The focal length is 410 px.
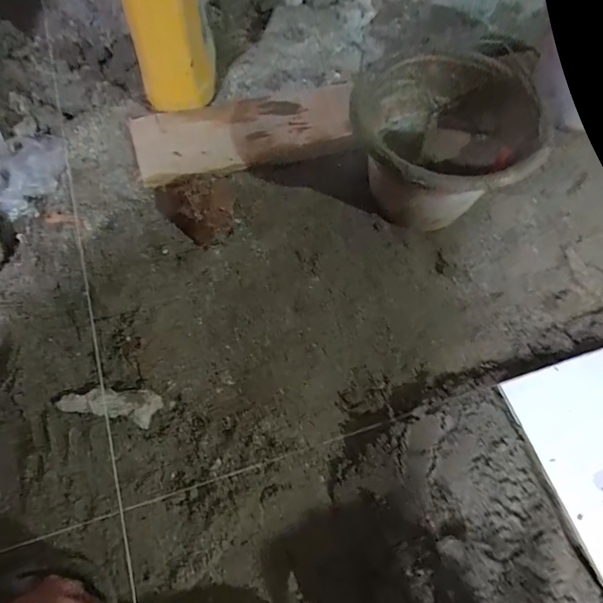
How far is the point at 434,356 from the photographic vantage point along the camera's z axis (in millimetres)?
544

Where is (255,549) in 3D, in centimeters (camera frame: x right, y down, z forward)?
(-5.1, 27.2, 44.7)

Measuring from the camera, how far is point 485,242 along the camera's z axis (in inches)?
25.20

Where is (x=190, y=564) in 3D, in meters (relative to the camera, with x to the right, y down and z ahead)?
(-0.114, 0.269, 0.418)

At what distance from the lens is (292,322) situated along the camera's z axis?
568 mm

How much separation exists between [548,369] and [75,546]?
1.896 feet

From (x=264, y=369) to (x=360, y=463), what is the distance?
0.163 meters

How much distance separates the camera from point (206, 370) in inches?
21.02

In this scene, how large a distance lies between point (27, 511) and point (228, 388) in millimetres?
247

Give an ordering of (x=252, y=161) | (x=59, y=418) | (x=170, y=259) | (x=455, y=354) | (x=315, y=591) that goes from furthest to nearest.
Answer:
1. (x=252, y=161)
2. (x=170, y=259)
3. (x=455, y=354)
4. (x=59, y=418)
5. (x=315, y=591)

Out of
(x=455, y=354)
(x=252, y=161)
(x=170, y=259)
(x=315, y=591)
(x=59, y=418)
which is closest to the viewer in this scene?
(x=315, y=591)

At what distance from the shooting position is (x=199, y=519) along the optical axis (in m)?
0.444

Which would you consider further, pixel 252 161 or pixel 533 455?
pixel 252 161

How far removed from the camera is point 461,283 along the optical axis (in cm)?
61.1

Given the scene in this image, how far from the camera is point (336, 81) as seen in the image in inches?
29.15

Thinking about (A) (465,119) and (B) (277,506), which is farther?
(A) (465,119)

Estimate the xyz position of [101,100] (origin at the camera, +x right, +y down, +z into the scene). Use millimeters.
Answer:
(-353, -353, 719)

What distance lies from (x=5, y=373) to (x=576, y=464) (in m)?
0.693

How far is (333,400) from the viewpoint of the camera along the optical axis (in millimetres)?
519

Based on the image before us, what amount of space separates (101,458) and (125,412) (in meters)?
0.055

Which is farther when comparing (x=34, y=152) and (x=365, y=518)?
(x=34, y=152)

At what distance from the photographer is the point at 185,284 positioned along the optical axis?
58.4 cm

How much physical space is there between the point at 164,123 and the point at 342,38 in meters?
0.395
